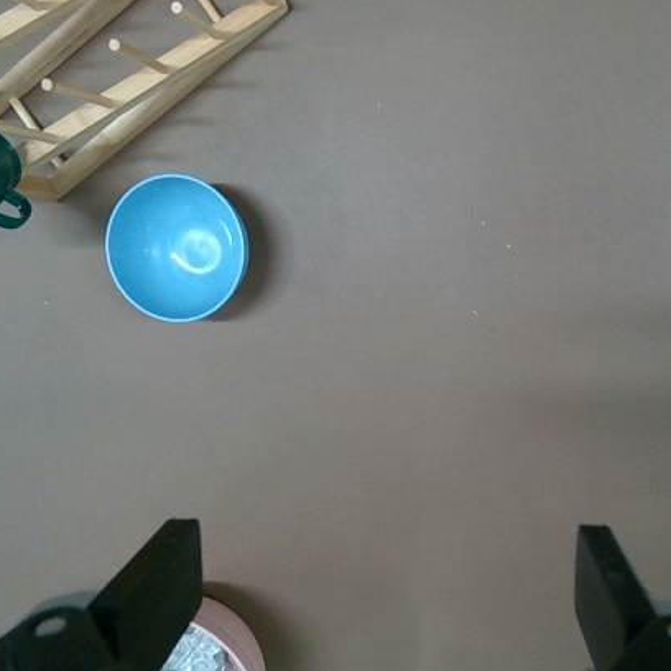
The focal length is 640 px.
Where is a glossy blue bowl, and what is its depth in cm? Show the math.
Pixel: (175, 237)
Opposite edges: (124, 196), (227, 300)
Size in the image = √((227 - 124)² + (300 - 196)²) = 146 px
True size ≈ 13.2 cm
Distance from the camera = focal length · true size / size in the image = 640 · 13.2 / 146 = 57.9 cm
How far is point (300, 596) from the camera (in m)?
0.67
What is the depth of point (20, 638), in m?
0.10
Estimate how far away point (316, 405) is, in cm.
64.3
